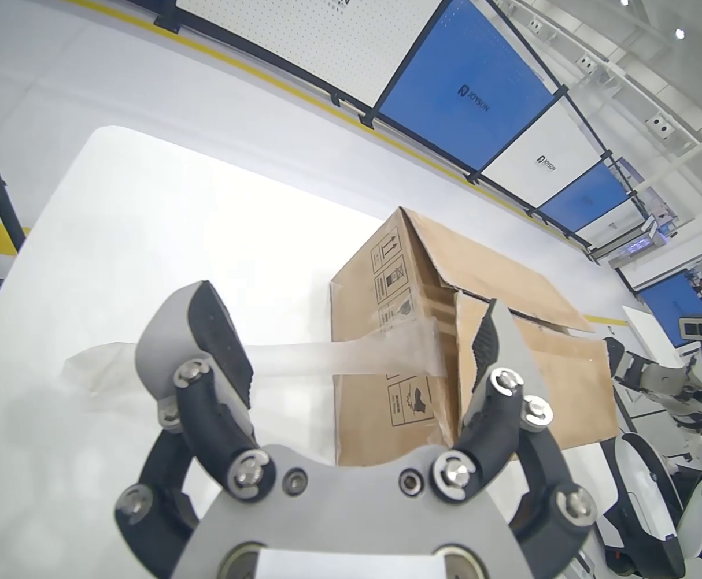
what depth is the tape located at (300, 356) at
Measure in cm. Just the number.
31.2

Depth of the worktop located at (168, 225) from the viewer in cm? Just the number.
32.1

For this image, is the camera closer to point (585, 267) or not, when compared with point (221, 436)?
no

Figure out whether point (596, 235) or point (321, 99) is nearer the camera.
point (321, 99)

